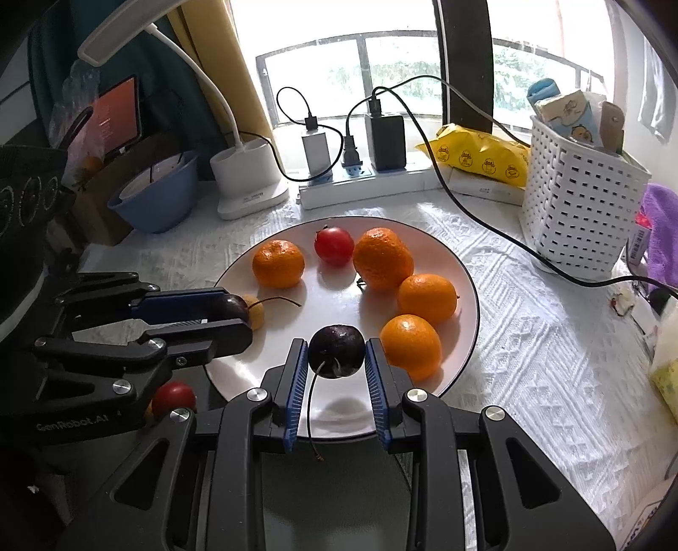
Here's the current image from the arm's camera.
Does this frame include the blue bowl? True or false?
true
Give the pixel coordinates of a small yellow fruit.
257,313
Range to the red tomato @ 334,246? Report lengths in cm.
roughly 19.9 cm
Give the pixel coordinates of the white plate.
466,288
Which is further into the scene, the surface at 507,133 or the surface at 262,351?
the surface at 507,133
What's the camera depth reading for the surface at 387,179? Report lengths in cm.
roughly 28.1 cm
